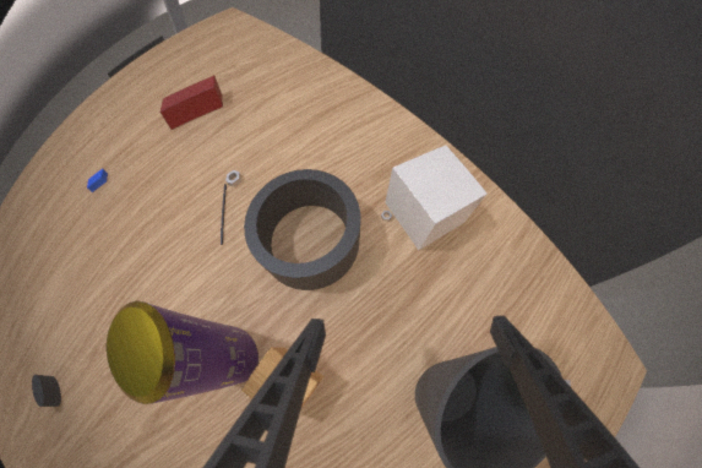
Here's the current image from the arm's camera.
[request] How far ahead of the fingertips, in the direction they point, is the cup at (x=479, y=419)?
[reply] 4 cm
[request] how far should the hand go to the side and up or down to be in front of the can at (x=175, y=353)
[reply] left by 11 cm, then down by 1 cm
[request] To center the gripper on the cup at (x=479, y=419), go left or right?
[reply] right
[request] Homework: in the wrist camera image, how far above or below the gripper axis is the roll of tape at (x=289, y=200)?
[reply] up by 2 cm
[request] How close are the fingertips to the driver bit at (x=223, y=208), distance-wise?
[reply] 25 cm
[request] Work out how far the gripper fingertips are from the nut at (x=235, y=180).
[reply] 26 cm
[request] what in-plane offset gets the end effector aligned with the block at (x=191, y=102) in the wrist cam view
[reply] left by 28 cm, then up by 16 cm
